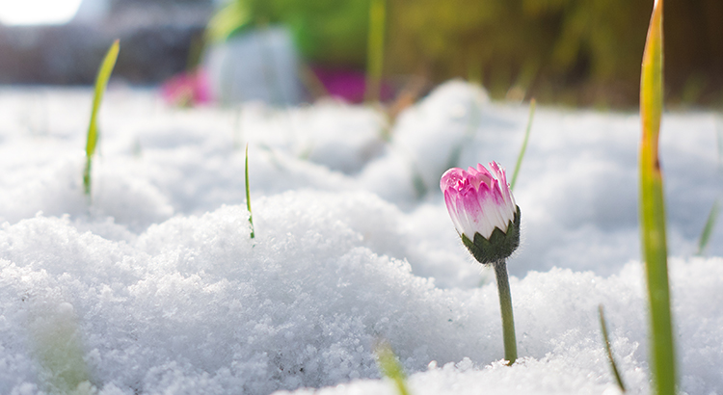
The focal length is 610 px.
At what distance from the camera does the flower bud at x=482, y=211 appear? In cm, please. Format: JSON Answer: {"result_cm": 9.8}
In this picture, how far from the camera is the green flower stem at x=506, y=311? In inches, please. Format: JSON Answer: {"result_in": 3.8}
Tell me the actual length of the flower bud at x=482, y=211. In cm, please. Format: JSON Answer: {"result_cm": 1.6}
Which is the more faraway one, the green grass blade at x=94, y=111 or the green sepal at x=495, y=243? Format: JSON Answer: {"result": "green grass blade"}
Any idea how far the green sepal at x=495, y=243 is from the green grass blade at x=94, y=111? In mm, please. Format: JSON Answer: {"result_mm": 90}
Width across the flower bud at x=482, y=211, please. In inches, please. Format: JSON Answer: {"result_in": 0.4}
